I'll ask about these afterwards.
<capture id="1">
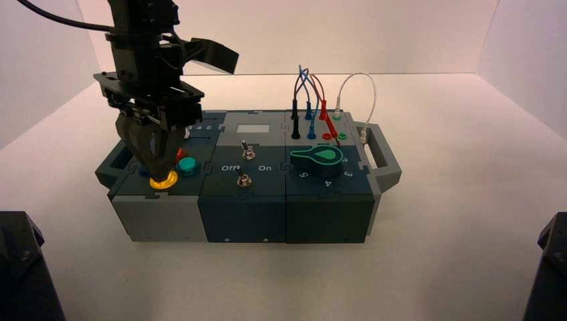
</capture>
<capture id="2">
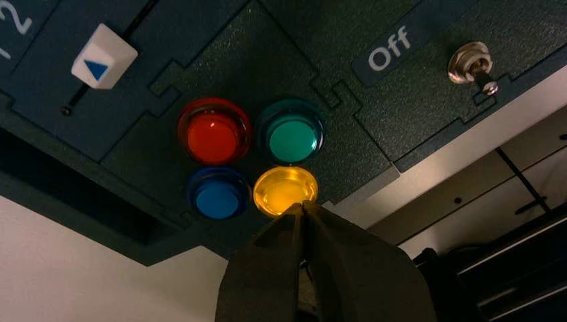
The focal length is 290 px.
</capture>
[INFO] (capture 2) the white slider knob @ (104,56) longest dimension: 20 millimeters
